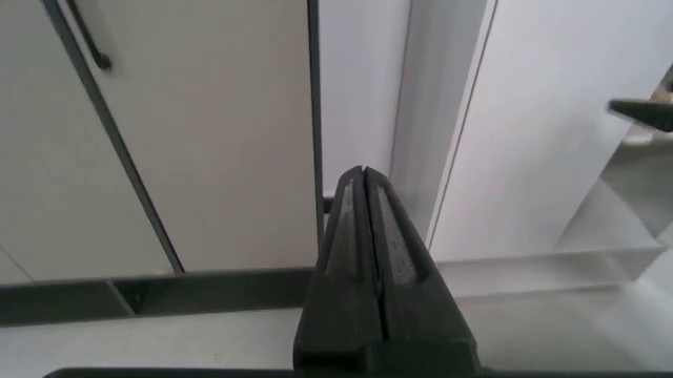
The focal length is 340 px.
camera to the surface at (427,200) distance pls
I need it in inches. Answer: Around 23.9 inches
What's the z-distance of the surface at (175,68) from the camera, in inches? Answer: Around 15.5 inches
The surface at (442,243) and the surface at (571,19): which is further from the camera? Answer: The surface at (442,243)
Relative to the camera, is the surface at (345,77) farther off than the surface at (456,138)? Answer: Yes
